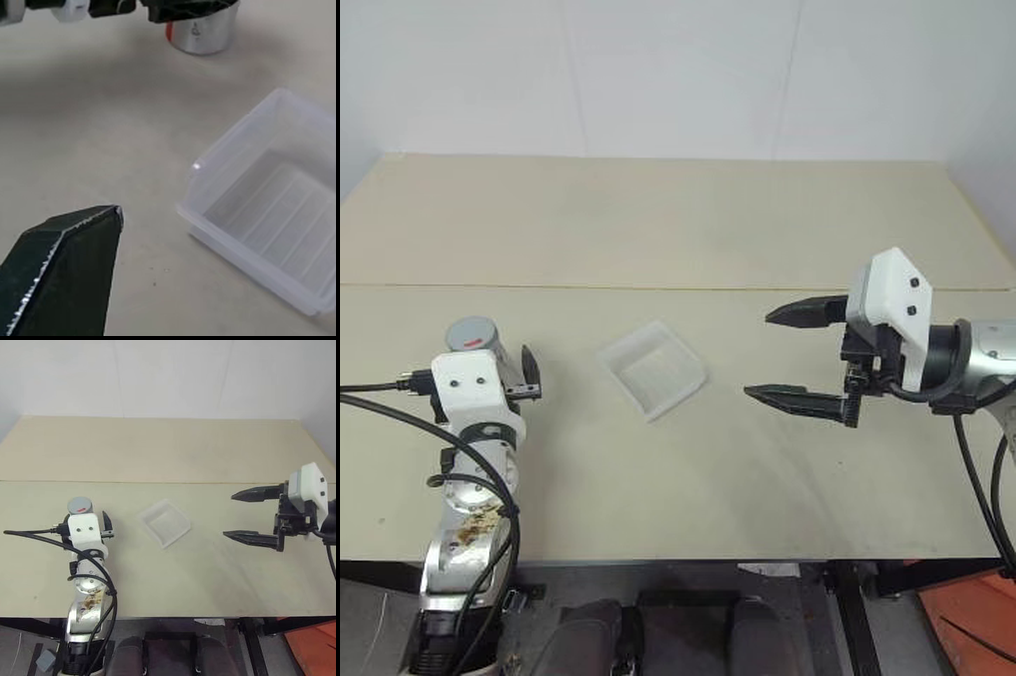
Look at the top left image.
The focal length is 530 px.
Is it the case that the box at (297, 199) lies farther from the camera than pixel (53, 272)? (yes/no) yes
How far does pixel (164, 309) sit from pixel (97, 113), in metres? It's about 0.138 metres.
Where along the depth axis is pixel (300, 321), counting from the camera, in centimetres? I'd say 26.1 centimetres.
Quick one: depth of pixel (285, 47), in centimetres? It's about 41.0 centimetres away.
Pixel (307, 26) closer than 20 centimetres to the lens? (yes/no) no
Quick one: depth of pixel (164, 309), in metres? Pixel (164, 309) sits about 0.260 metres away.
